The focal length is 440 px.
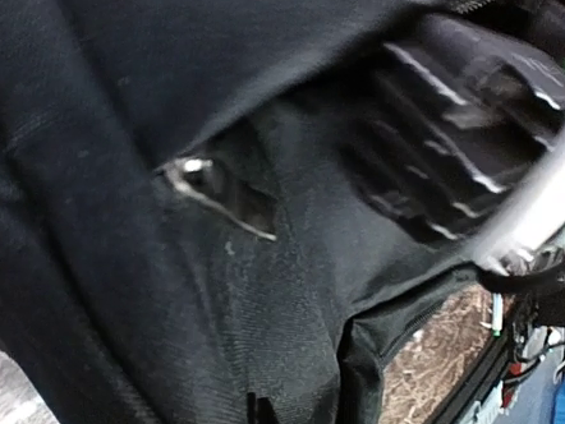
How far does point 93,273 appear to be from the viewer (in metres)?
0.087

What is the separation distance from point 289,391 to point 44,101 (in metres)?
0.107

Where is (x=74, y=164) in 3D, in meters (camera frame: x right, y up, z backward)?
(-0.046, 0.010, -0.089)

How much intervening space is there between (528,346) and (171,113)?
23.83 inches

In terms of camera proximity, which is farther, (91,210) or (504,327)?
(504,327)

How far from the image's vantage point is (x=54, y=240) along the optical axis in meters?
0.087

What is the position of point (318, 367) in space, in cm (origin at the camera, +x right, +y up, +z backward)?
(1.3, -5.1, -13.8)

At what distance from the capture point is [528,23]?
0.337 feet

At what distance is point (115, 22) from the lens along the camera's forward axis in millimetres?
98

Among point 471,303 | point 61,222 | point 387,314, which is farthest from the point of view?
point 471,303

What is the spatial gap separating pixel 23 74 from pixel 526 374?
65.3cm

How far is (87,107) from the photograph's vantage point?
9.3 centimetres

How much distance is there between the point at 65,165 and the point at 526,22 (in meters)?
0.126

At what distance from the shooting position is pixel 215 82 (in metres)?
0.098

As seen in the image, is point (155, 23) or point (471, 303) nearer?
point (155, 23)

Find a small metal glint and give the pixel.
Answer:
(224, 197)

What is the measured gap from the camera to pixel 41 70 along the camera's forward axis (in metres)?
0.091

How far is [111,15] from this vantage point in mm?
98
